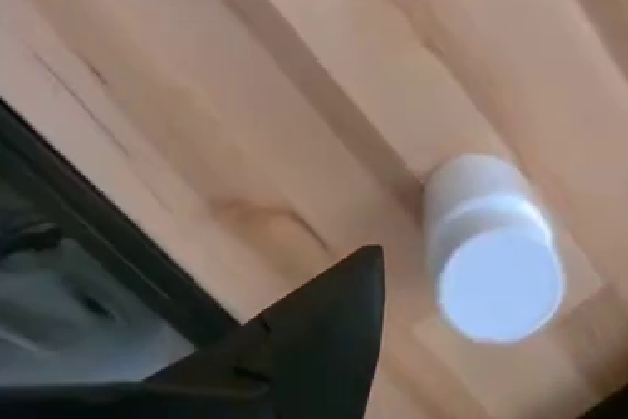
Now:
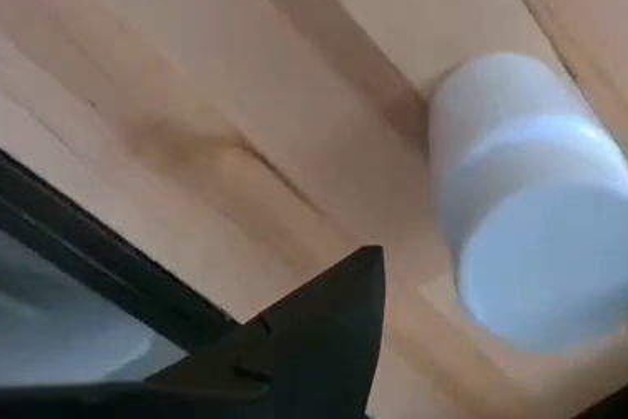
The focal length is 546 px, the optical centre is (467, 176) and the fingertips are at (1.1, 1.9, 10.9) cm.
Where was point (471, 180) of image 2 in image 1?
[449, 230]
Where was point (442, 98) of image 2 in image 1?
[434, 182]
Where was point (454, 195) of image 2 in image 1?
[439, 241]
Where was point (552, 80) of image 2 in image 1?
[509, 171]
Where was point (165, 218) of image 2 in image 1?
[226, 265]
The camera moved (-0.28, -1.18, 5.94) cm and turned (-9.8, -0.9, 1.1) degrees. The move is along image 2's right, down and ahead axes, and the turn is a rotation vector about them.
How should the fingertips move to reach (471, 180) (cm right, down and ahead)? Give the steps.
Match in image 1: (449, 230)
Lens distortion: small
Without the rotation = (449, 230) rotated by (9.8, 0.9, -1.1) degrees = (458, 137)
Disparity in y = 137 − 180 = -43 px
Pixels from centre = 137 − 176 = -39 px
Depth = (focal length × move down − pixels from centre × move ahead) ÷ disparity = (546 × (-1.18) − (-39) × 5.94) ÷ (-43) = (-644.28 − (-231.66)) ÷ (-43) = -412.62 ÷ (-43) = 9.6 cm
Right of the camera = (x − centre x) × depth ÷ focal length = (471 − 467) × 9.6 ÷ 546 = 0.1 cm
Down from the camera = (y − centre y) × depth ÷ focal length = (180 − 176) × 9.6 ÷ 546 = 0.1 cm
Offset = (right, down, depth) − fingertips = (0.1, 0.1, 9.6) − (1.1, 1.9, 10.9) = (-1.0, -1.8, -1.3) cm
Between the fingers? no
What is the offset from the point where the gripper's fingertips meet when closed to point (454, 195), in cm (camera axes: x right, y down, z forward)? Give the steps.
Match in image 1: (439, 241)
Lens distortion: small
Without the rotation = (439, 241) rotated by (9.8, 0.9, -1.1) degrees = (448, 148)
Disparity in y = 148 − 195 = -47 px
Pixels from centre = 148 − 176 = -28 px
Depth = (focal length × move down − pixels from centre × move ahead) ÷ disparity = (546 × (-1.18) − (-28) × 5.94) ÷ (-47) = (-644.28 − (-166.32)) ÷ (-47) = -477.96 ÷ (-47) = 10.2 cm
Right of the camera = (x − centre x) × depth ÷ focal length = (454 − 467) × 10.2 ÷ 546 = -0.2 cm
Down from the camera = (y − centre y) × depth ÷ focal length = (195 − 176) × 10.2 ÷ 546 = 0.4 cm
Offset = (right, down, depth) − fingertips = (-0.2, 0.4, 10.2) − (1.1, 1.9, 10.9) = (-1.3, -1.5, -0.7) cm
Between the fingers? maybe
